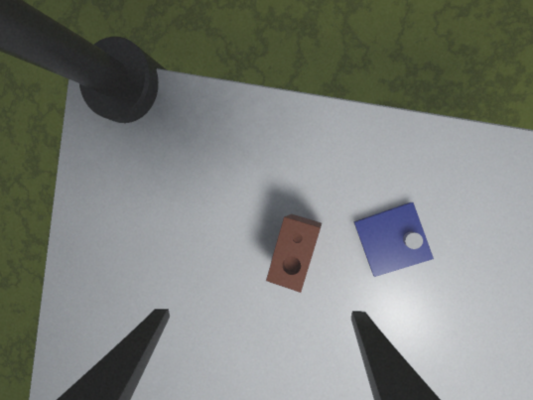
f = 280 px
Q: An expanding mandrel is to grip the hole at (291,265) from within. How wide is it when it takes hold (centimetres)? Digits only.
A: 1.7
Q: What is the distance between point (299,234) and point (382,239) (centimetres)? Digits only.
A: 9.2
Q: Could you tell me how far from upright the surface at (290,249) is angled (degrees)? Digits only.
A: 90
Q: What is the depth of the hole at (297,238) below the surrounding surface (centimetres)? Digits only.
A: 0.3
